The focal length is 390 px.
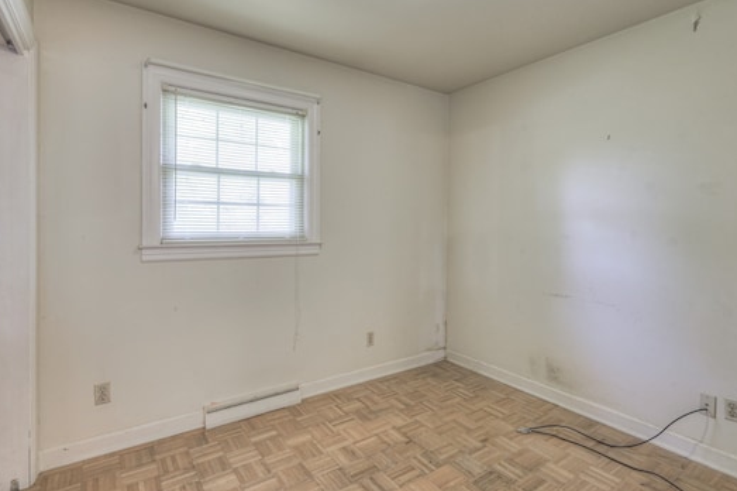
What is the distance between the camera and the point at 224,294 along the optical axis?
2667 millimetres

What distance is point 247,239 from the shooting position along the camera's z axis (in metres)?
2.72

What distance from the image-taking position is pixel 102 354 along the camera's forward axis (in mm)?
2328

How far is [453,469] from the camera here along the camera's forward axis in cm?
211

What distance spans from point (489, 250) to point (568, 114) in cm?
125

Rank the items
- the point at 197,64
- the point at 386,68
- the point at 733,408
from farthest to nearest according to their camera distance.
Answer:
the point at 386,68
the point at 197,64
the point at 733,408

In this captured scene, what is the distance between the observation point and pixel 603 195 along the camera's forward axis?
8.18 feet

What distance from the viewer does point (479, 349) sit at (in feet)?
11.3

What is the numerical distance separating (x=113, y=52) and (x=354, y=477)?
269 cm

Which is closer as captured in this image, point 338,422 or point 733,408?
point 733,408

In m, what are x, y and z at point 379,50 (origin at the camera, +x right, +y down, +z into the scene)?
(0.09, -1.42, 2.76)

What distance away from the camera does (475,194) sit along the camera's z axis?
3452 millimetres

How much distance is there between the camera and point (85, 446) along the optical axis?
230 cm

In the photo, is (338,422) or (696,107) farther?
(338,422)

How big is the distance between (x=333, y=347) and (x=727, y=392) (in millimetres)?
2482

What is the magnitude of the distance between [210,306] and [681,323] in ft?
9.43

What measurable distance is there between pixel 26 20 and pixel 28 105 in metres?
0.39

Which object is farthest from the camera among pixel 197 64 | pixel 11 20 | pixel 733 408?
pixel 197 64

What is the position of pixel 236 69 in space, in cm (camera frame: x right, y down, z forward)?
(-88, -118, 262)

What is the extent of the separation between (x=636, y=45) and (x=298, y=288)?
2.79 metres

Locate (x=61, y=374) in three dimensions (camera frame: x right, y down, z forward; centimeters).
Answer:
(-164, 69, 224)

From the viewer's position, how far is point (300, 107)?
2.87 m
